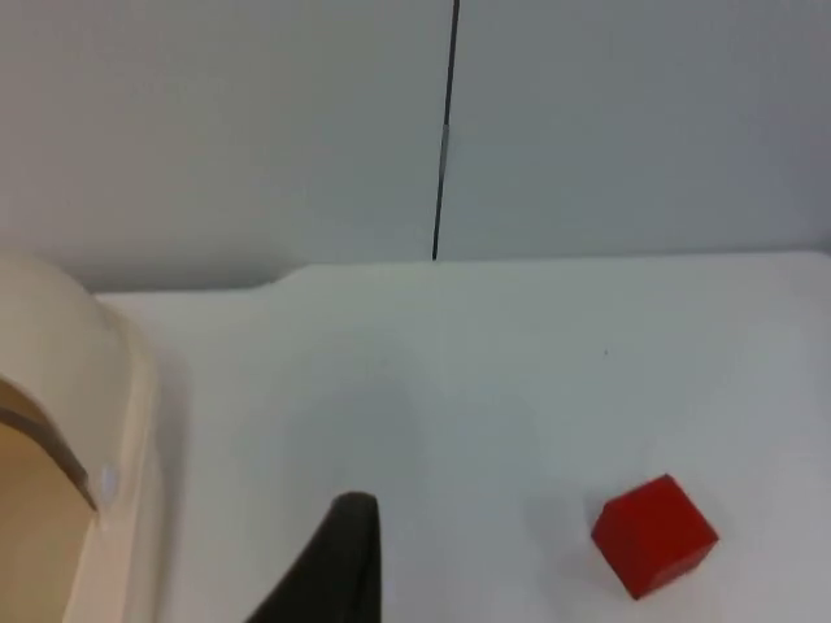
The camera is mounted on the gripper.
grip width for the red block at pixel (652, 535) (inches) = 3
distance from camera to the red block at pixel (652, 535) (inches) = 18
